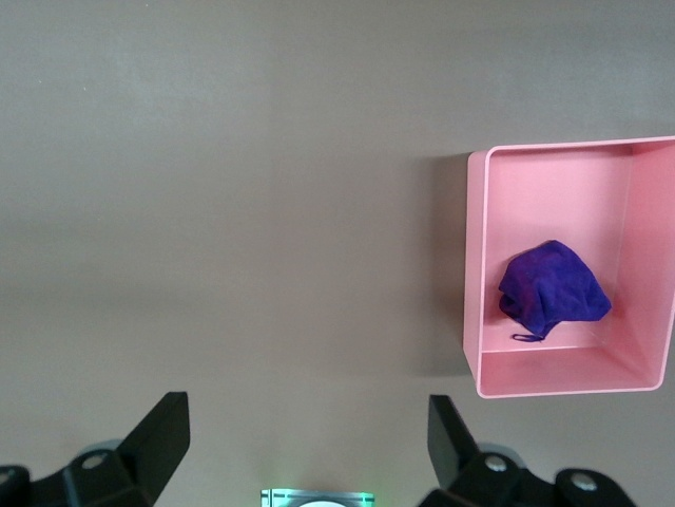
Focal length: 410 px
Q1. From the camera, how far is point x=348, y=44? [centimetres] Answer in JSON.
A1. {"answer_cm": 51.3}

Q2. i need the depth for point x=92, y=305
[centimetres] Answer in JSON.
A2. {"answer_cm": 61.0}

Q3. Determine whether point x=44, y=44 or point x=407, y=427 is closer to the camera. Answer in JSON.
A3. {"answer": "point x=44, y=44"}

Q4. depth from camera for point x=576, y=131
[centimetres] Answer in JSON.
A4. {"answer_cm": 53.9}

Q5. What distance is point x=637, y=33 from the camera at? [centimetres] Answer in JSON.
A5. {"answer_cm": 50.8}

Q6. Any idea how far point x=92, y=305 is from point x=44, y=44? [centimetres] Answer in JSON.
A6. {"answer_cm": 35.6}

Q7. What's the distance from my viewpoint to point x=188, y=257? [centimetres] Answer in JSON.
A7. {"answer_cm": 58.7}

